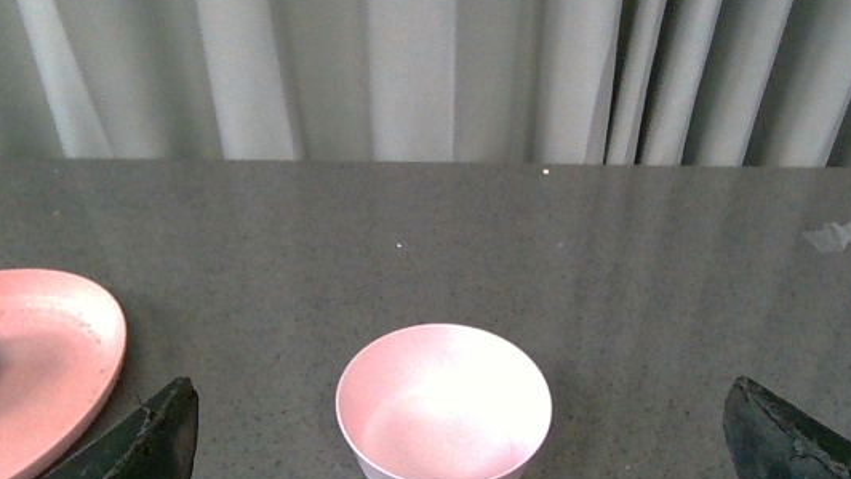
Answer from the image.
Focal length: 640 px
The distance from the camera to the bowl at (442, 404) is 418 millimetres.
The tool-frame vertical offset from the gripper line to the bowl at (442, 404) comes out to 226 millimetres down.
